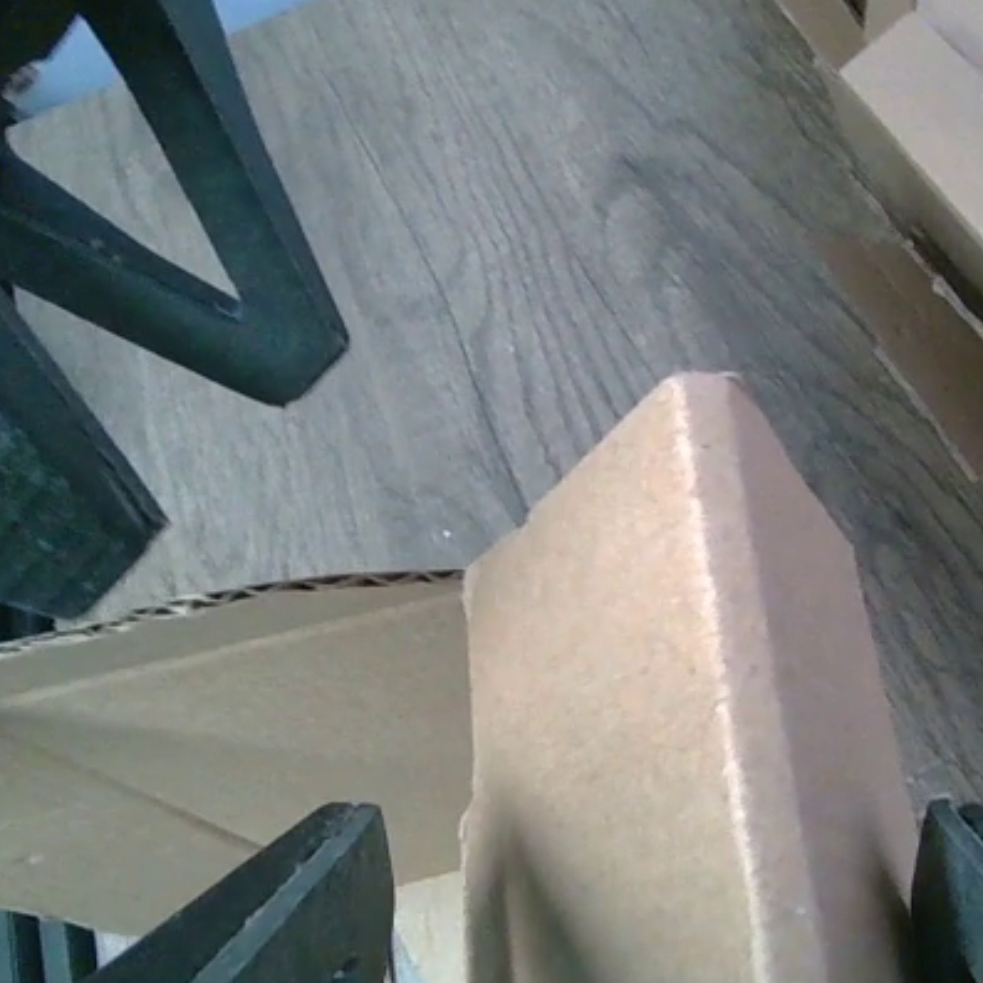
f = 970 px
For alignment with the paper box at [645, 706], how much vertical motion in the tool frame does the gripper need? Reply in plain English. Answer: In the gripper frame, the vertical correction needed to align with the paper box at [645, 706] is 19 mm up.
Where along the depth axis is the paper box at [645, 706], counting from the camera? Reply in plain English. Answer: The image puts the paper box at [645, 706] at a depth of 87 mm.
